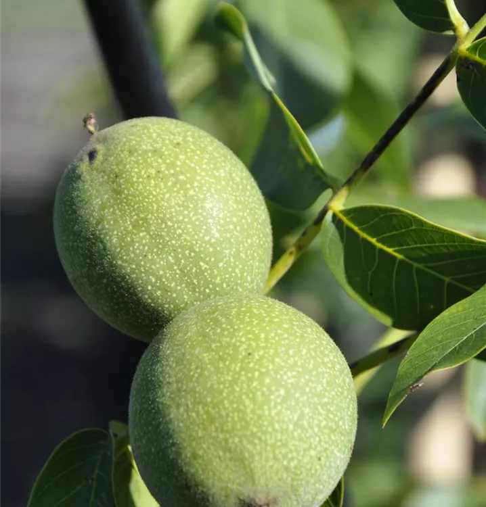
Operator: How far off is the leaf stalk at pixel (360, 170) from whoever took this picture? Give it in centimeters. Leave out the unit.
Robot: 26.2
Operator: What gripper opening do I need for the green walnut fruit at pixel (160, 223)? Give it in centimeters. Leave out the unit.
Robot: 4.5
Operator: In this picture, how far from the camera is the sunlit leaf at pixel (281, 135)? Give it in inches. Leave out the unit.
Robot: 12.0
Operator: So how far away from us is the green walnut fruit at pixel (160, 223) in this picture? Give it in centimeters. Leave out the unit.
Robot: 24.6
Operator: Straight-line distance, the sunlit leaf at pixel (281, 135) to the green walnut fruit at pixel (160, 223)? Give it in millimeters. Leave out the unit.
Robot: 67
